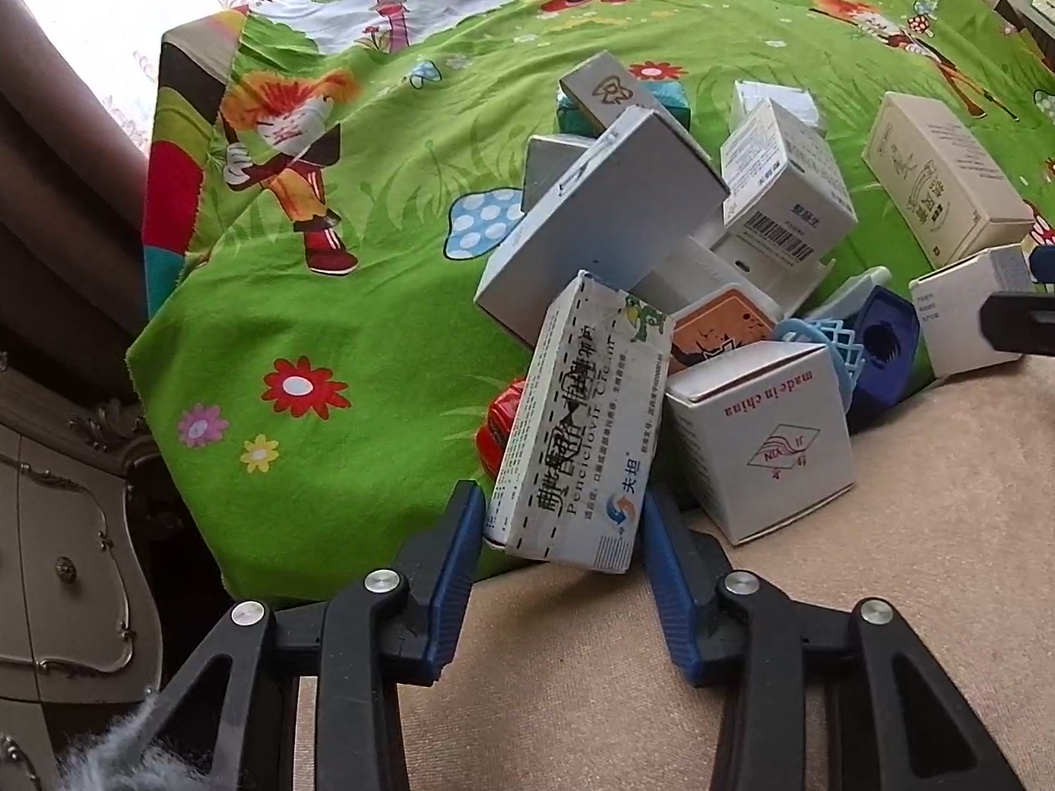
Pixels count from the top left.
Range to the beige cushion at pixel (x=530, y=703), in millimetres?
86 millimetres

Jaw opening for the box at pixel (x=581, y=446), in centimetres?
3.6 centimetres

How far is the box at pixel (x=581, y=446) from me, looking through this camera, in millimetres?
110 millimetres

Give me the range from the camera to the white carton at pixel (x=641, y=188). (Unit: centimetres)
12.8 centimetres

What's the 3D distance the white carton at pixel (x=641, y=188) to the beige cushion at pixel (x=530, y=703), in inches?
5.4 inches

